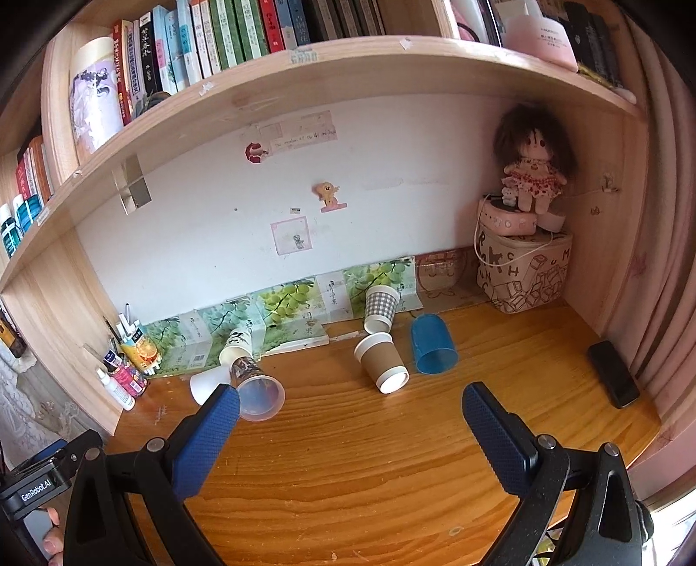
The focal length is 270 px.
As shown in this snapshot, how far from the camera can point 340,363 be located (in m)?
0.497

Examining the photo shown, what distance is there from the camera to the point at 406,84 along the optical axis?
0.339m

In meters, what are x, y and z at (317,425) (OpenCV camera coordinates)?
(-0.055, 0.189, 0.399)

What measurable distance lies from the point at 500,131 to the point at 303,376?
62.9cm

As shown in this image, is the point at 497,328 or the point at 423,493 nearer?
the point at 423,493

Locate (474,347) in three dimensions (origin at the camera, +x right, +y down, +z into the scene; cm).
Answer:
(22.7, 7.6, 46.1)

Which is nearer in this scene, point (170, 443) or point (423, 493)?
point (170, 443)

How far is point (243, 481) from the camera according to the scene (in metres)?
0.328

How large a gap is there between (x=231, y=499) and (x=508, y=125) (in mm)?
820

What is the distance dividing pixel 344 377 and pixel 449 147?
48.1 cm

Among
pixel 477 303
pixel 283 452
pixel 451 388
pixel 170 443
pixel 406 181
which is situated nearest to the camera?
pixel 170 443

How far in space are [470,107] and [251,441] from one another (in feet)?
2.404

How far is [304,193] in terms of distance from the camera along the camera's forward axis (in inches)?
18.17

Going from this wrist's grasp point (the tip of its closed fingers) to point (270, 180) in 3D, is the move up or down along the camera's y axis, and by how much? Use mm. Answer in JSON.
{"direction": "up", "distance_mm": 269}

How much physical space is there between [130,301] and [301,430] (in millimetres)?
557

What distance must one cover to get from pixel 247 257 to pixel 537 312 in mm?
633

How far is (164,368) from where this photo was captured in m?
0.567

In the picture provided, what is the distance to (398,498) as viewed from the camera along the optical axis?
283 millimetres

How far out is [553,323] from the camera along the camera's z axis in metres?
0.452

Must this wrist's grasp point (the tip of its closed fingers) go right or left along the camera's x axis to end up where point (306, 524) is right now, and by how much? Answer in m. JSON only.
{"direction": "left", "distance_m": 0.063}

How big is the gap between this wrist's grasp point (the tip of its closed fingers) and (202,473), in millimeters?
83

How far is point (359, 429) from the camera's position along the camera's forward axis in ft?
1.251

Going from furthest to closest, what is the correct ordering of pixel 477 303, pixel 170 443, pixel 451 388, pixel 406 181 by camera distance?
pixel 477 303, pixel 406 181, pixel 451 388, pixel 170 443

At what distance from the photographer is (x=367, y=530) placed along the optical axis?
0.253 meters

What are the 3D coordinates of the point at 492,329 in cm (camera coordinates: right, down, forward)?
(27.9, 4.6, 48.3)

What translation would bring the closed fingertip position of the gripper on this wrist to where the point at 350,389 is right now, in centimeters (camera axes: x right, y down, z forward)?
(-0.4, 10.6, 31.6)

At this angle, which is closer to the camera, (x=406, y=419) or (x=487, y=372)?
(x=406, y=419)
